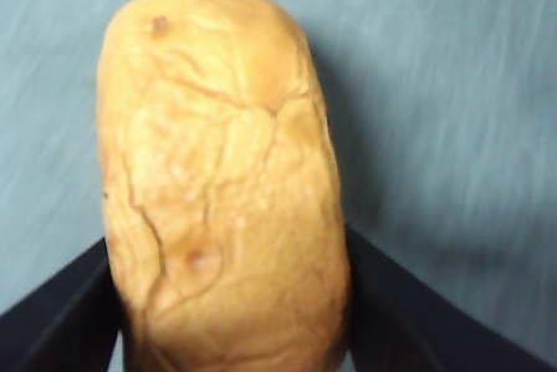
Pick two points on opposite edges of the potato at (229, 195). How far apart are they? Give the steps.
Physical span ≈ 4.3 cm
Opposite edges: (103, 211), (339, 183)
Span in pixels = sqrt((339 - 103)^2 + (211 - 183)^2) = 238 px
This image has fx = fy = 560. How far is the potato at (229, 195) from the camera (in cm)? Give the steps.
Distance = focal length * physical span / span in pixels = 560 * 4.3 / 238 = 10.1 cm
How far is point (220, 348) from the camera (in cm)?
9.2
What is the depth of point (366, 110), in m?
0.149
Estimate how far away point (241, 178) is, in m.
0.097
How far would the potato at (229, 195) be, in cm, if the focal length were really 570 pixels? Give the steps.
Distance = focal length * physical span / span in pixels = 570 * 4.3 / 238 = 10.3 cm
